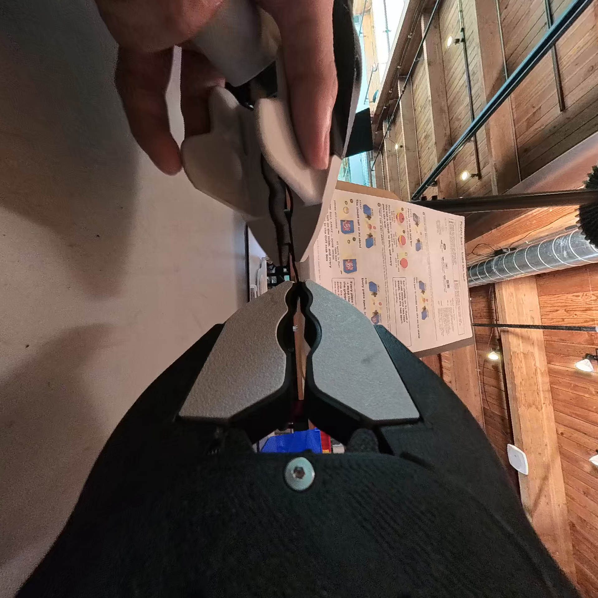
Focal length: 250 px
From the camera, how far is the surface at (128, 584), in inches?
1.5 inches

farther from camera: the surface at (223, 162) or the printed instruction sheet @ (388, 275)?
the printed instruction sheet @ (388, 275)

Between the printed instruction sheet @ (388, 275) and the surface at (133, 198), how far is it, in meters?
0.391 meters

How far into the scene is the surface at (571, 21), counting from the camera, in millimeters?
2042 millimeters

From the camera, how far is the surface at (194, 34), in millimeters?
91 millimeters

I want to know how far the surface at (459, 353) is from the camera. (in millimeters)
4129 millimeters

